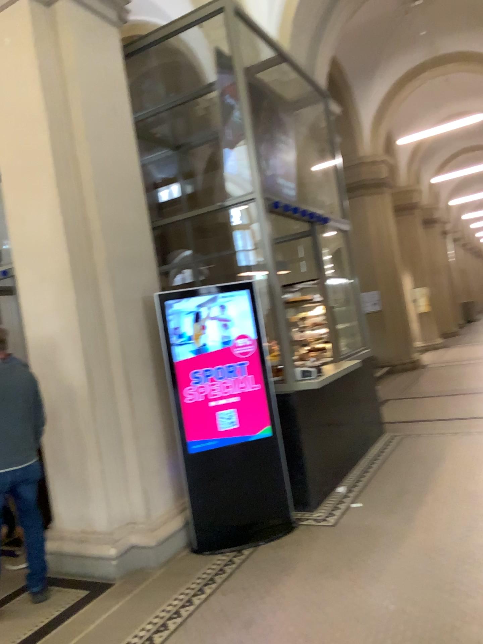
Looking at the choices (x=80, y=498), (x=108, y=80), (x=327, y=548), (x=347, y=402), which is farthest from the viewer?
(x=347, y=402)

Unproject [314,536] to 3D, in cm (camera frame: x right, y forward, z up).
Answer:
(49, 359, -146)

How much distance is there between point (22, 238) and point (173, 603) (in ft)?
8.55

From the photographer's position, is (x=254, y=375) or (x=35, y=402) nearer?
(x=35, y=402)

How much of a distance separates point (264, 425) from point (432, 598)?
1634 mm

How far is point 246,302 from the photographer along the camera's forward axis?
3.95 meters

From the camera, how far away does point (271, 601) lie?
2.86 meters

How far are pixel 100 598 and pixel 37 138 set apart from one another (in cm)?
300

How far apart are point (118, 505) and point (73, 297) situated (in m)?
1.46

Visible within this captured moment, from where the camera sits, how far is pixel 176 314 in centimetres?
380

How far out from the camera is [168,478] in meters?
3.81

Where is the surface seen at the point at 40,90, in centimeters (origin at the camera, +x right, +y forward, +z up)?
(-137, 360, 155)

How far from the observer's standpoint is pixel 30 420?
3.38 metres

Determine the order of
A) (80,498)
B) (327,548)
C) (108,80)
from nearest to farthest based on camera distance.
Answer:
(327,548) → (80,498) → (108,80)

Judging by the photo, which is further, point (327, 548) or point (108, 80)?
point (108, 80)

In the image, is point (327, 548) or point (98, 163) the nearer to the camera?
point (327, 548)

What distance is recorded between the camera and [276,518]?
154 inches

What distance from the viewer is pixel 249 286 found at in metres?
4.00

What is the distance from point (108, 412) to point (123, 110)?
225cm

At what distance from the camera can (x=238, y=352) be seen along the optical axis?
3.90 m

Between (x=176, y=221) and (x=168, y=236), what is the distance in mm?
262

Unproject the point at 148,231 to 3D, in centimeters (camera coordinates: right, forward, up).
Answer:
(-72, 407, 68)

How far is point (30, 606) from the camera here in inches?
127
